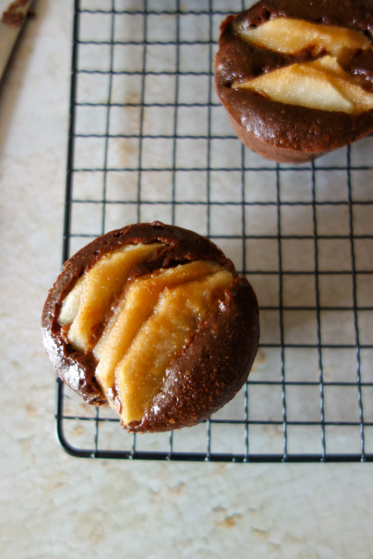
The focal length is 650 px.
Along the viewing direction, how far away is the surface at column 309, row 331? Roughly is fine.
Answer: 28 centimetres
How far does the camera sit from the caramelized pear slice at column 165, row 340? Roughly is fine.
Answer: 22 centimetres
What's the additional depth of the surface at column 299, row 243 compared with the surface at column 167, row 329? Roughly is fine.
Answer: 6 centimetres
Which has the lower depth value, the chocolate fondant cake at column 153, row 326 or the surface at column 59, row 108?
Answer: The chocolate fondant cake at column 153, row 326
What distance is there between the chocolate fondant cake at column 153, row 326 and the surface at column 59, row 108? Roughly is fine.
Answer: 13 centimetres
